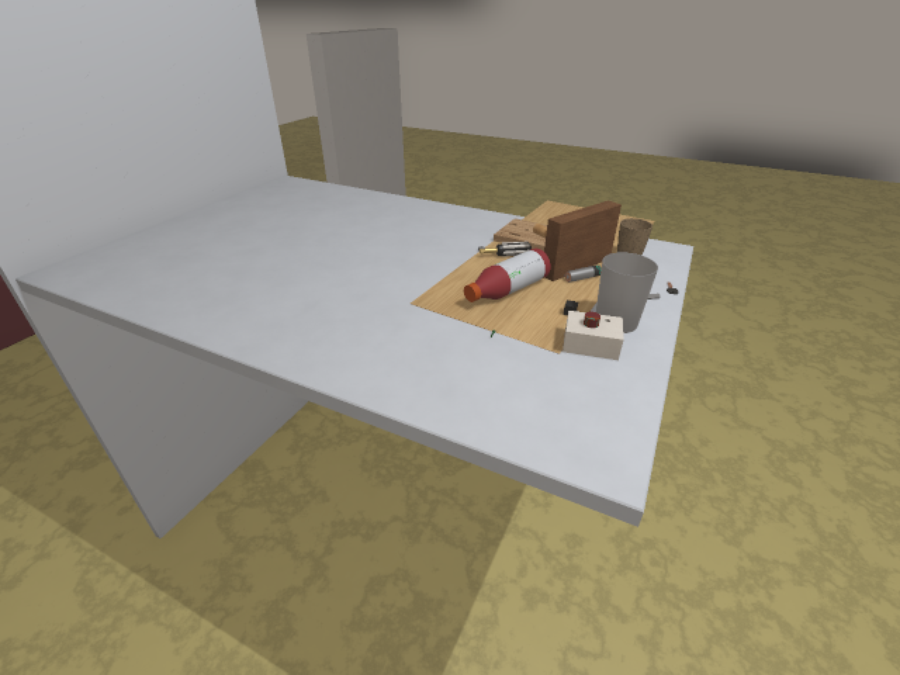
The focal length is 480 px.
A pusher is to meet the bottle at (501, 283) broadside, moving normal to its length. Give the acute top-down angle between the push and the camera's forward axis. About 41 degrees
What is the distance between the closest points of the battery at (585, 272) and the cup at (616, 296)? About 10.0cm
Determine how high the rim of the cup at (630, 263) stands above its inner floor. About 10.3cm
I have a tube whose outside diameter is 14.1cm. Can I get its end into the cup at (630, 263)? No
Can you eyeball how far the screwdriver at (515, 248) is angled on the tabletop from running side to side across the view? About 9 degrees
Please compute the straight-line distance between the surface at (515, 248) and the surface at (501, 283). About 19.5cm
